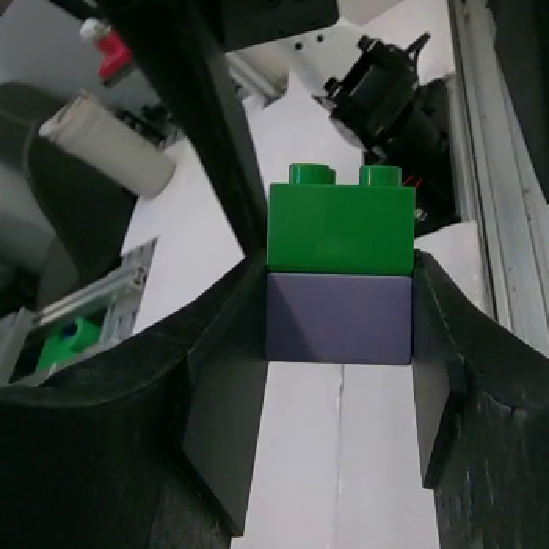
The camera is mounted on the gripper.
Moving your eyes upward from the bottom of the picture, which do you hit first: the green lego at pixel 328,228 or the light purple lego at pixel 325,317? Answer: the light purple lego
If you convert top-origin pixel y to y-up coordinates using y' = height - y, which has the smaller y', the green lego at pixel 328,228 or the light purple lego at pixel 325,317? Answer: the light purple lego
